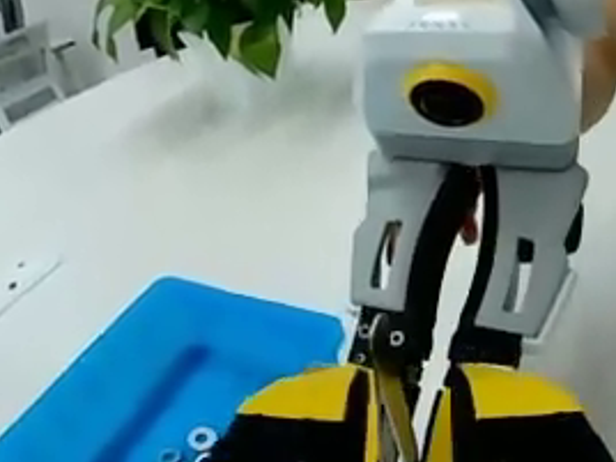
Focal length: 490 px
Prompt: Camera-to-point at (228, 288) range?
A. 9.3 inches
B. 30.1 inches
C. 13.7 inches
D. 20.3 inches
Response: C

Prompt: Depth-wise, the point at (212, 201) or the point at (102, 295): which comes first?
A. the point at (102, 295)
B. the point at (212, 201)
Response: A

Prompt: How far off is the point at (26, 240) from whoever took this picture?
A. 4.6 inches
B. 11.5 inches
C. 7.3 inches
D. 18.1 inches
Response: D

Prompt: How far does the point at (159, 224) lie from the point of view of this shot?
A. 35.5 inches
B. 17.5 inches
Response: B

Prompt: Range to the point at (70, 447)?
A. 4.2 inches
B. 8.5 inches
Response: B

